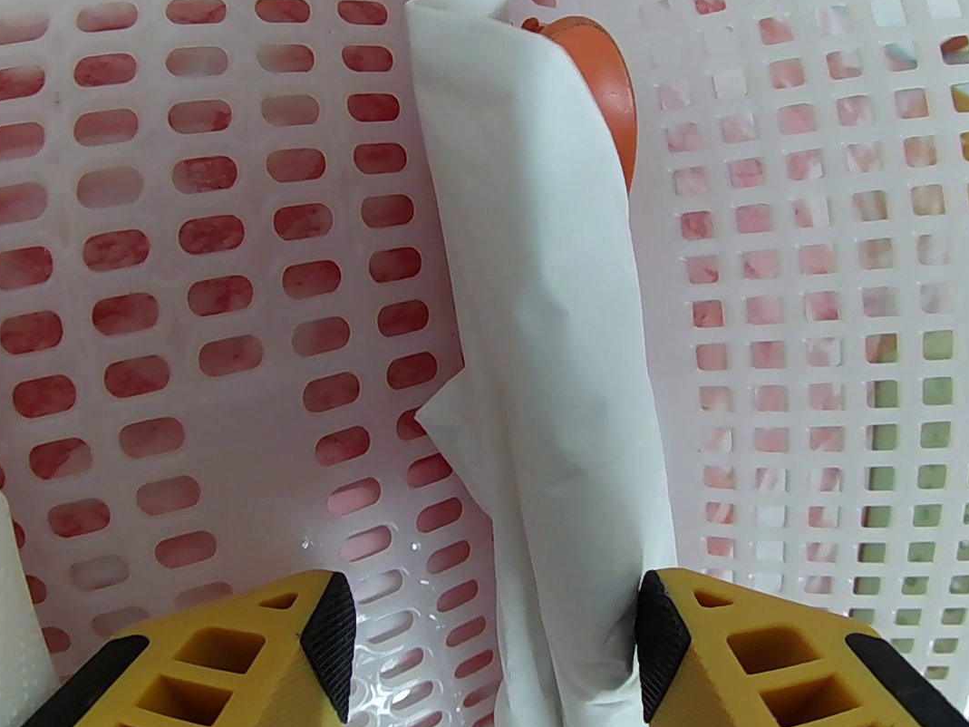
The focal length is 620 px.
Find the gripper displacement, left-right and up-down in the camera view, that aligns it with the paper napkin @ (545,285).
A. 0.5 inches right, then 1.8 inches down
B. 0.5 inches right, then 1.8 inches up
B. 0.5 inches right, then 1.8 inches up
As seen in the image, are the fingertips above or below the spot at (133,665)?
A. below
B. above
B. above
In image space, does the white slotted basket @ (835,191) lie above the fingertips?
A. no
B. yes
B. yes
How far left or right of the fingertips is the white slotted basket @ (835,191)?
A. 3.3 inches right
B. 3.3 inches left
A. 3.3 inches right
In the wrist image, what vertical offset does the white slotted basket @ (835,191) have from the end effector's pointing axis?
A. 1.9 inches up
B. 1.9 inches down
A. 1.9 inches up
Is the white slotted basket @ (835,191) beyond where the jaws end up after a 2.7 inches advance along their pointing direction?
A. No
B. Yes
A. No
